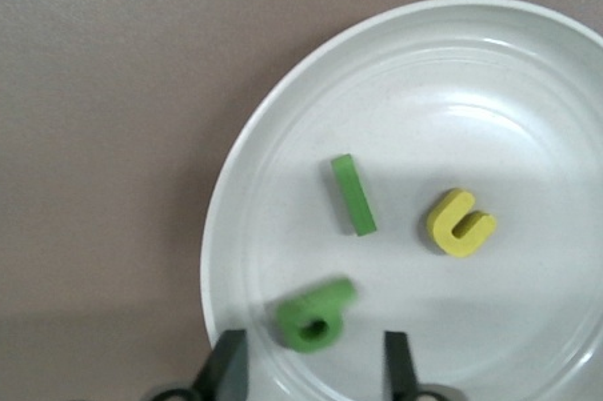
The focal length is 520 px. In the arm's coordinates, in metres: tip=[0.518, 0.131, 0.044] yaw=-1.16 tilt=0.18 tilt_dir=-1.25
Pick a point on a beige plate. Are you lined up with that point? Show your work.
Beige plate: at (562, 187)
Going straight down, the gripper lands at: (304, 311)
Error right in the image ≈ 0.111 m
Error up in the image ≈ 0.045 m
Image right, in the arm's axes = (cos(yaw), sin(yaw)) = (cos(-1.16), sin(-1.16)) = (0.399, -0.917)
Image up, in the arm's axes = (-sin(yaw), cos(yaw)) = (0.917, 0.399)
Move = error right × image right + error up × image up = 0.111 × (0.399, -0.917) + 0.045 × (0.917, 0.399) = (0.086, -0.084) m
New position = tip + move = (0.518, 0.131) + (0.086, -0.084) = (0.604, 0.047) m
Length of the move = √(0.086² + (-0.084)²) = 0.120 m
Lined up (within 0.02 m)? 0.120 ≥ 0.02, so no
